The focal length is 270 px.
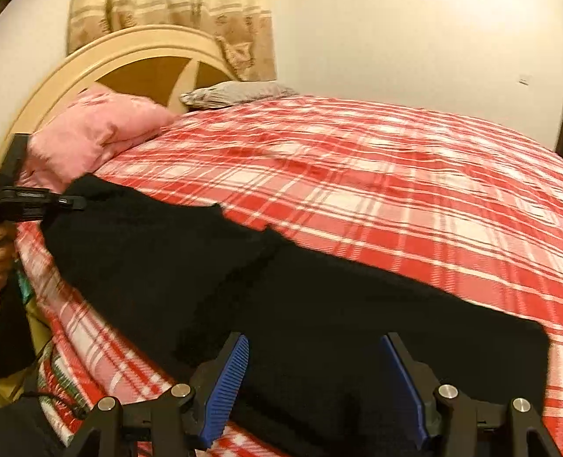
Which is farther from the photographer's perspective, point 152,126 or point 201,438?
point 152,126

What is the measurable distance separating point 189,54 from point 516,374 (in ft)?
5.41

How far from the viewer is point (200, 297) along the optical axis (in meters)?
0.21

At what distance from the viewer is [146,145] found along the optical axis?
75.1 cm

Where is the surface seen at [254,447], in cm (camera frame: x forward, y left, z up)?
(12.4, 2.1, -13.1)

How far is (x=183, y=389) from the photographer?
7.9cm

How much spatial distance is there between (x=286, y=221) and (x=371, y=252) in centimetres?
10.3

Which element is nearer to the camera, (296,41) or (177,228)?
(177,228)

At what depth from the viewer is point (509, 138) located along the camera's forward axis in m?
0.80

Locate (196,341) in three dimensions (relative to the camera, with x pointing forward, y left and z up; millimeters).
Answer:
(179, 65, -81)

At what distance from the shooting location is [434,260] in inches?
8.80

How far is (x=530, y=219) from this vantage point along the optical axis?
0.906ft

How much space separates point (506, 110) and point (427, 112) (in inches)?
46.65

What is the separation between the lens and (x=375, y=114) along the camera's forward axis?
892 millimetres

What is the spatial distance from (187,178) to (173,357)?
337 mm

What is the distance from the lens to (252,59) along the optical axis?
1.55 metres

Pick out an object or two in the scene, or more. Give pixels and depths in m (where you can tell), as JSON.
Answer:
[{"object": "curved headboard", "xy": [103, 67]}, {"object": "grey pillow", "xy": [239, 93], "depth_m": 1.268}]

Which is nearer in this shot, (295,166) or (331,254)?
(331,254)
